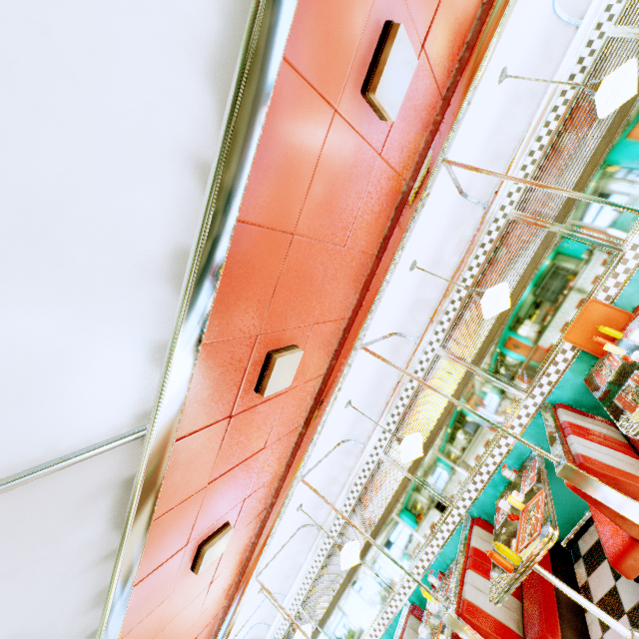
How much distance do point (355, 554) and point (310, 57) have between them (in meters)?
5.37

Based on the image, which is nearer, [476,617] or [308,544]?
[476,617]

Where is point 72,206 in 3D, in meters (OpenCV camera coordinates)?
(-0.67, -0.31, 0.86)

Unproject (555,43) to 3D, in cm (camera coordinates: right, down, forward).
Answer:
(265, -310, 358)

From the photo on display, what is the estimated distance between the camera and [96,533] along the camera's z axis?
1.54 metres

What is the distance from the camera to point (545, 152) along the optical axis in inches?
149

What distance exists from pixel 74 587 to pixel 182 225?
1.88 metres

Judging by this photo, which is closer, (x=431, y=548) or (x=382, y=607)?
(x=431, y=548)

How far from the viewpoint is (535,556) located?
273 cm

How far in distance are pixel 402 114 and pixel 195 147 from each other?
5.74 feet

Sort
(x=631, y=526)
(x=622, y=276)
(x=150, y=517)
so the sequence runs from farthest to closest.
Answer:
1. (x=622, y=276)
2. (x=631, y=526)
3. (x=150, y=517)

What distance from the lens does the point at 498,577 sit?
308cm

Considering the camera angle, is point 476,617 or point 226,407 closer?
point 226,407

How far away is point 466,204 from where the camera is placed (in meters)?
4.11

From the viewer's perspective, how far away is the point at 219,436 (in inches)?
89.0

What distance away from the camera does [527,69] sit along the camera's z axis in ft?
11.9

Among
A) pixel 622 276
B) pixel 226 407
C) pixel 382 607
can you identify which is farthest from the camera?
pixel 382 607

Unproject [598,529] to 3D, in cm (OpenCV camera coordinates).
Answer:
(254, 192, 291)

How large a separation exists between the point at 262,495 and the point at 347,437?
1960mm

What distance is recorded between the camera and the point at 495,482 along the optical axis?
4.40m

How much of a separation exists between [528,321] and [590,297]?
2.21ft

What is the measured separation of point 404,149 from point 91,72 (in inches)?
87.4

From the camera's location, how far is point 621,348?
3189 millimetres
